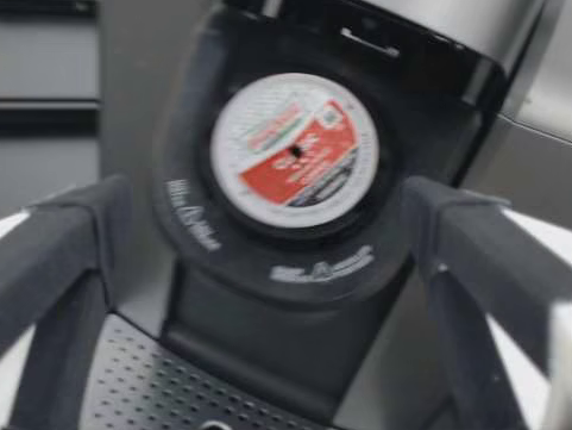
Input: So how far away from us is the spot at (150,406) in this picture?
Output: 433 mm
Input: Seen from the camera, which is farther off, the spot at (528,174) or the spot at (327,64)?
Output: the spot at (528,174)
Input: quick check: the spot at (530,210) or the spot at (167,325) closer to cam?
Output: the spot at (530,210)
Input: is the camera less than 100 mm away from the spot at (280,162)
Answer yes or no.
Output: no
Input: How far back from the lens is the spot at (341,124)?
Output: 239 mm
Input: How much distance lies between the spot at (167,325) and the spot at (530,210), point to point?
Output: 235 mm
